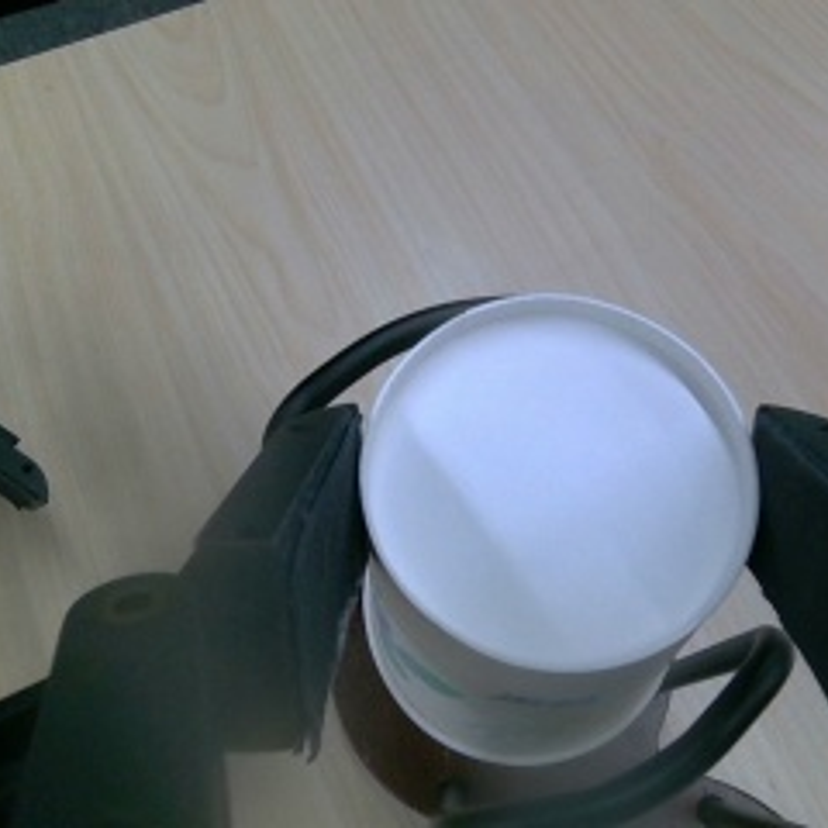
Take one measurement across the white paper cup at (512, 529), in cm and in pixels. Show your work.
Real size ≈ 4.4 cm
Opposite edges: (372, 533), (755, 524)
Apparent size = √((755 - 372)² + (533 - 524)²) = 383 px
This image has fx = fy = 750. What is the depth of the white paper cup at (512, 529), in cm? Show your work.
Distance from the camera = focal length · real size / apparent size = 750 · 4.4 / 383 = 8.6 cm
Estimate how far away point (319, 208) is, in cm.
31.7
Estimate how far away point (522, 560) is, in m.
0.085
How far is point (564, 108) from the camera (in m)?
0.342
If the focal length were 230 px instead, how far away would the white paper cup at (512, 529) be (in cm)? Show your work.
Distance from the camera = focal length · real size / apparent size = 230 · 4.4 / 383 = 2.6 cm
